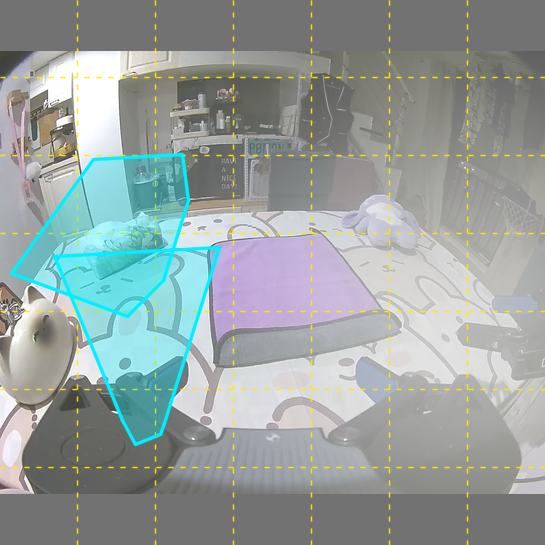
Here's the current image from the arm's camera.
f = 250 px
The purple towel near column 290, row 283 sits 46.6 cm from the camera.
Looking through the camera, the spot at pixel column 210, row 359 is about 33.6 cm away.
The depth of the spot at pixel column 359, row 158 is 182.5 cm.
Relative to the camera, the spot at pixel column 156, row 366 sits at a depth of 32.0 cm.
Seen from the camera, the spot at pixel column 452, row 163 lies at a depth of 209.5 cm.
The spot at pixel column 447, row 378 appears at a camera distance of 31.8 cm.
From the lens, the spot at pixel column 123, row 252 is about 46.2 cm away.
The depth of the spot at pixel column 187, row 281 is 46.2 cm.
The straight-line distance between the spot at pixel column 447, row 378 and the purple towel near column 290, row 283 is 32.5 cm.
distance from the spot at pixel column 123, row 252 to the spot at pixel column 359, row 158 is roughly 204.2 cm
